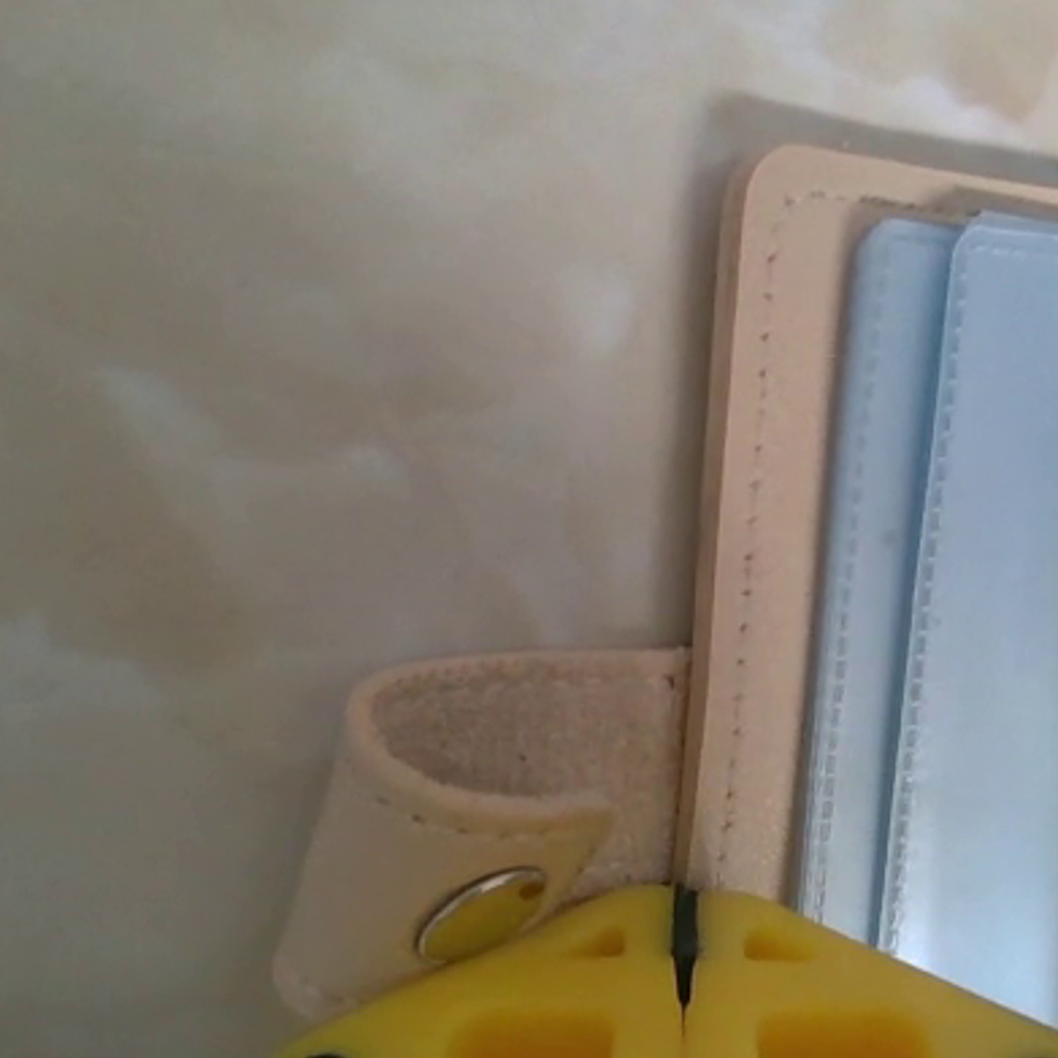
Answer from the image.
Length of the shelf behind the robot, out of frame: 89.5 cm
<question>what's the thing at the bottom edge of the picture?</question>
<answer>Yellow gripper fingers</answer>
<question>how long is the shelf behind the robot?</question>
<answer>89.5 cm</answer>
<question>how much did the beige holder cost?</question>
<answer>Can't tell its price from the photo.</answer>
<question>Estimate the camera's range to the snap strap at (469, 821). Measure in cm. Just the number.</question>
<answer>7.6</answer>
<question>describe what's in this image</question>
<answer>A beige leather-look card holder or wallet with clear plastic sleeves and a snap strap lies open on a marbled surface, with yellow gripper fingers at the bottom.</answer>
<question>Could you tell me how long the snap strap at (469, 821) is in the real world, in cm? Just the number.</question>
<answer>3.2</answer>
